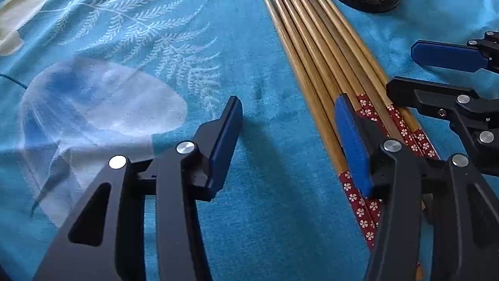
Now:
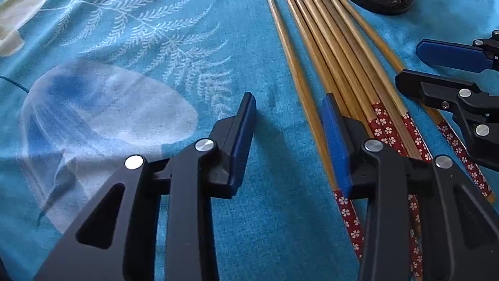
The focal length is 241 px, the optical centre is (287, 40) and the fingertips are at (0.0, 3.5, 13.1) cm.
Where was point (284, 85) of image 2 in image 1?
[270, 78]
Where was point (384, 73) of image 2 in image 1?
[370, 69]
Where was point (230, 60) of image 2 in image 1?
[219, 56]
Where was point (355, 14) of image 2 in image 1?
[341, 13]
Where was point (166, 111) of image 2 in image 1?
[158, 103]
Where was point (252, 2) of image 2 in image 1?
[241, 2]
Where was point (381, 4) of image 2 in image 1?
[367, 2]
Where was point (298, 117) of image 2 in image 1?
[284, 108]
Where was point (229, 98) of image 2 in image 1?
[217, 90]
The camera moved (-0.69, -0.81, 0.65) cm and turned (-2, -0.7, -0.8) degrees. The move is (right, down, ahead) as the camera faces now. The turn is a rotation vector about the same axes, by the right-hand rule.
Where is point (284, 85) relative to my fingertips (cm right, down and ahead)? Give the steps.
Match in image 1: (270, 78)
Lens distortion: small
Without the rotation = (270, 78) rotated by (2, 0.7, 0.8) degrees = (273, 69)
Shift in y = 69 − 85 = -16 px
Pixels from centre = 69 − 40 = 29 px
Depth = (focal length × move down − pixels from centre × move ahead) / shift = (241 × (-0.81) − 29 × 0.65) / (-16) = (-195.21 − 18.85) / (-16) = -214.06 / (-16) = 13.4 cm
Right of the camera = (x − centre x) × depth / focal length = (284 − 287) × 13.4 / 241 = -0.2 cm
Down from the camera = (y − centre y) × depth / focal length = (85 − 40) × 13.4 / 241 = 2.5 cm
From the fingertips = (right, down, depth) − fingertips = (-0.2, 2.5, 13.4) − (0.0, 3.5, 13.1) = (-0.2, -1.0, 0.3) cm
Between the fingers? maybe
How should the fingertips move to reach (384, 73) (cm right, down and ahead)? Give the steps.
Match in image 1: (370, 69)
Lens distortion: too large to triangulate
Depth by eye ≈ 14.8 cm
Right of the camera ≈ 6.4 cm
Down from the camera ≈ 2.2 cm
From the fingertips = (right, down, depth) − fingertips = (6.4, 2.2, 14.8) − (0.0, 3.5, 13.1) = (6.4, -1.3, 1.7) cm
Between the fingers? no
